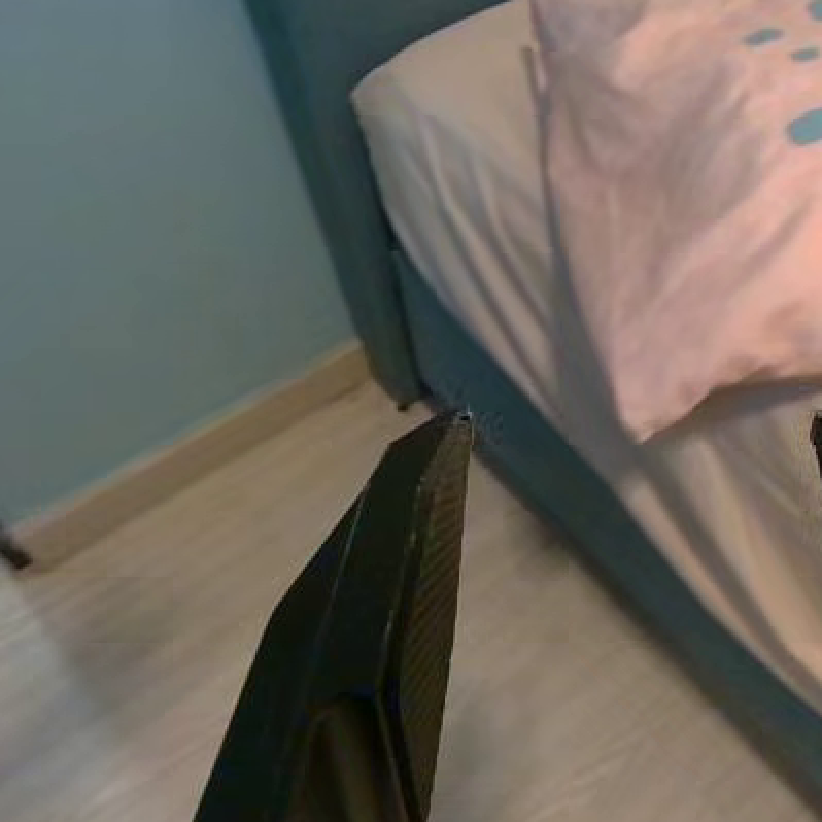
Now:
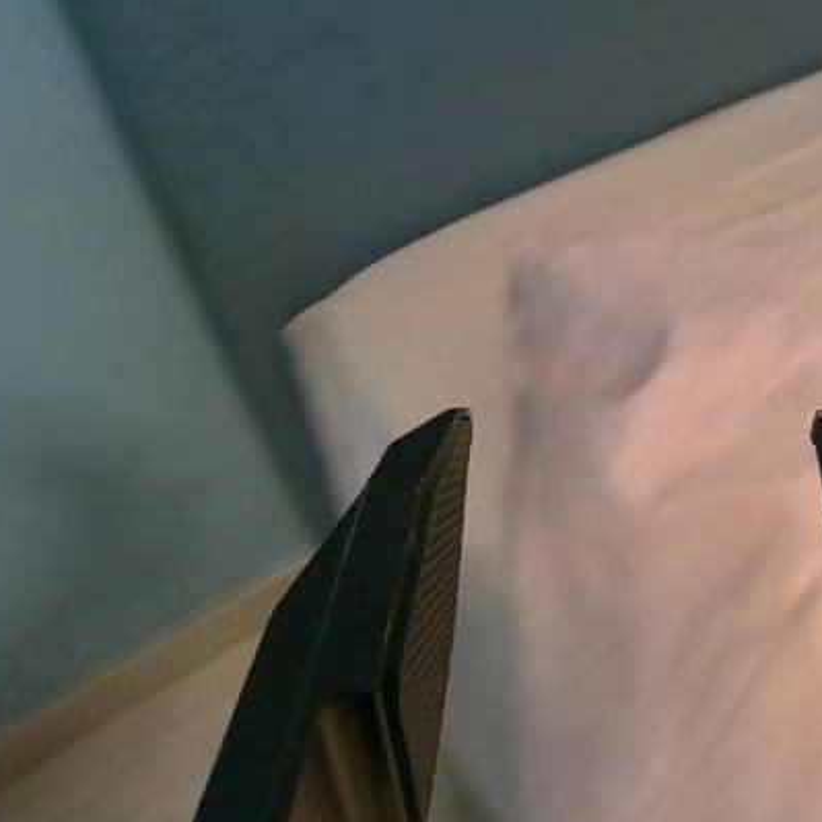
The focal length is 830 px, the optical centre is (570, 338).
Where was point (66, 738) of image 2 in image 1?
[165, 495]
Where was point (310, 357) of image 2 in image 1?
[379, 104]
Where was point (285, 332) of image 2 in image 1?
[353, 94]
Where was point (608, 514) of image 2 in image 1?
[625, 99]
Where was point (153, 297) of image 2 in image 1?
[244, 80]
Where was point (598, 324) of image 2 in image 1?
[607, 10]
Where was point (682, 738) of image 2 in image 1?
[682, 190]
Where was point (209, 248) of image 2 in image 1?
[302, 14]
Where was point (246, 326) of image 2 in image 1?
[326, 87]
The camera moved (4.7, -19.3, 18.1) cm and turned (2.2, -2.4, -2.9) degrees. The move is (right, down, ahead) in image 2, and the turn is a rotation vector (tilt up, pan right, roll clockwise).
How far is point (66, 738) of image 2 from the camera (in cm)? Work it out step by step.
Match in image 1: (165, 495)
Lens distortion: small
Corrected for the turn = (165, 495) rotated by (-2.2, 2.4, 2.9) degrees = (196, 505)
Shift in y = 505 - 738 = -233 px
Pixels from centre = 505 - 338 = 167 px
Depth = (focal length * move down - pixels from centre * move ahead) / shift = (830 * (-19.3) - 167 * 18.1) / (-233) = (-16019 - 3022.7) / (-233) = -19041.7 / (-233) = 81.7 cm
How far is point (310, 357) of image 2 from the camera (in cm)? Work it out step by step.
Match in image 1: (379, 104)
Lens distortion: small
Corrected for the turn = (379, 104) rotated by (-2.2, 2.4, 2.9) degrees = (428, 132)
Shift in y = 132 - 357 = -225 px
Pixels from centre = 132 - 338 = -206 px
Depth = (focal length * move down - pixels from centre * move ahead) / shift = (830 * (-19.3) - (-206) * 18.1) / (-225) = (-16019 - (-3728.6)) / (-225) = -12290.4 / (-225) = 54.6 cm
